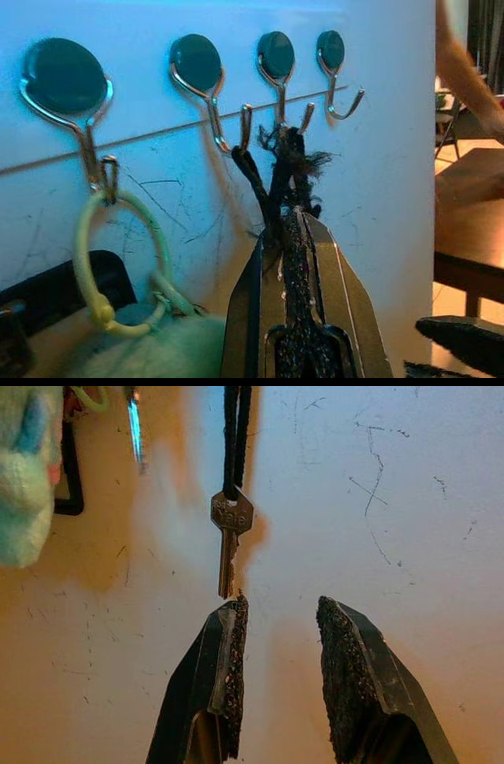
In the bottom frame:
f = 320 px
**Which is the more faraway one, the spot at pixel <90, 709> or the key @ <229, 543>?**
The spot at pixel <90, 709> lies farther out.

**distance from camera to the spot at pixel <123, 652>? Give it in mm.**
Close to 191mm.

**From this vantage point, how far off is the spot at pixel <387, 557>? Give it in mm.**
Approximately 141mm.

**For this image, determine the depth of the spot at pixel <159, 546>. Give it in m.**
Depth: 0.161m.

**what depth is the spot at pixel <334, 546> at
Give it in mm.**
Maybe 144mm.

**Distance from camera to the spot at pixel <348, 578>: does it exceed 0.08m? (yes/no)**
yes

